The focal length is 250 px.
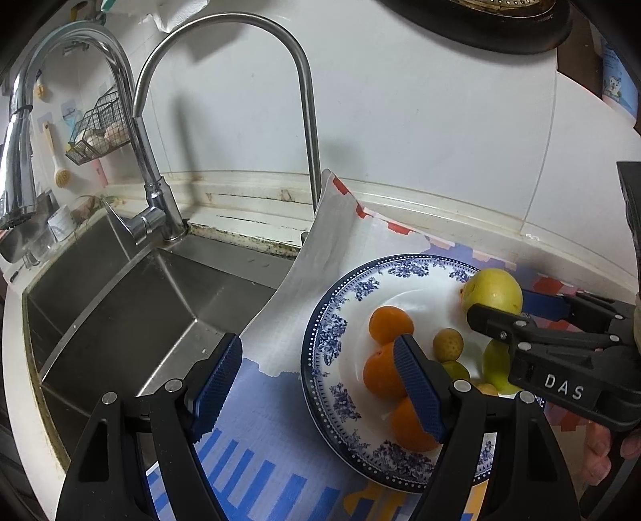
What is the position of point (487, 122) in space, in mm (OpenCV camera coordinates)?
(164, -145, 162)

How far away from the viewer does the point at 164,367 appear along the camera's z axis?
38.6 cm

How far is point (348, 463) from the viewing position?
11.3cm

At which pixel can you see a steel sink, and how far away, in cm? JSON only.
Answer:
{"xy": [132, 304], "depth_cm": 32.1}

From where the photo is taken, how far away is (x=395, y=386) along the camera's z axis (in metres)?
0.13

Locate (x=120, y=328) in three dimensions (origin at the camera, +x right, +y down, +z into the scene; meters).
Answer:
(-0.328, 0.093, 0.306)

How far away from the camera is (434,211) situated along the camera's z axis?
248mm

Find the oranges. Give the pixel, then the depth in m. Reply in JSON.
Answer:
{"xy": [390, 324], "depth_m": 0.171}

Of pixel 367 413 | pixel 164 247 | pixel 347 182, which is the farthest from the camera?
pixel 164 247

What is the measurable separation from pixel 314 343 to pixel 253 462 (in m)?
0.10

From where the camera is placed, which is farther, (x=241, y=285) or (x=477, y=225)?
(x=241, y=285)

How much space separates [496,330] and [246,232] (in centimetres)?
30.5

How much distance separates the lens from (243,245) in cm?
32.7

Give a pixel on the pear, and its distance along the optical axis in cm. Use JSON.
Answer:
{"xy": [492, 291], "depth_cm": 13.6}

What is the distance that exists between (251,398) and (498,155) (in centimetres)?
32.6

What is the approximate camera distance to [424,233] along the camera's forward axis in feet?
0.84

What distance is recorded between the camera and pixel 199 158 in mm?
351

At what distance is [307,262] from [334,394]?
0.10 m

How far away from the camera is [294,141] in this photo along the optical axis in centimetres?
27.1

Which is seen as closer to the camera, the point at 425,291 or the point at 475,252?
the point at 425,291
